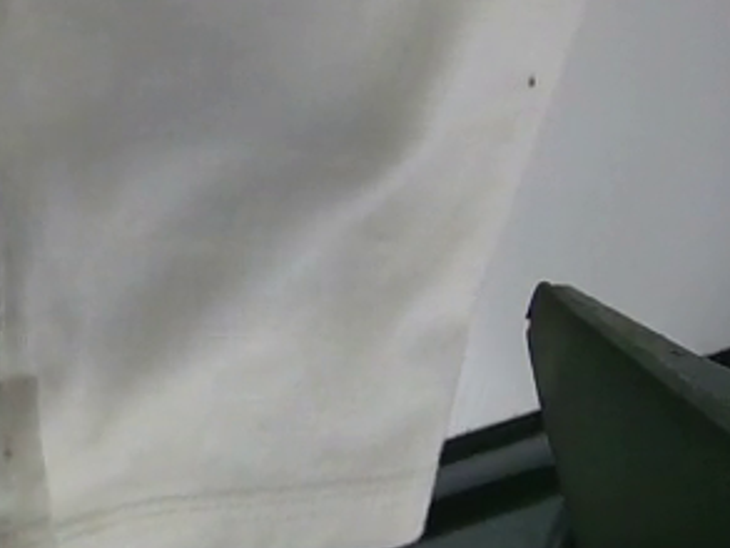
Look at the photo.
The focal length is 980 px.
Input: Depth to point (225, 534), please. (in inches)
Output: 8.9in
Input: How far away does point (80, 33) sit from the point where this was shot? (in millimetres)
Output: 132mm
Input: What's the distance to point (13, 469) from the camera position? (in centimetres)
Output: 18.0cm
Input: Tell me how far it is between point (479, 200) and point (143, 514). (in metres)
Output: 0.096m
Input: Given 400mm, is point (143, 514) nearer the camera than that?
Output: yes
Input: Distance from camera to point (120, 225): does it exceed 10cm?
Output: yes
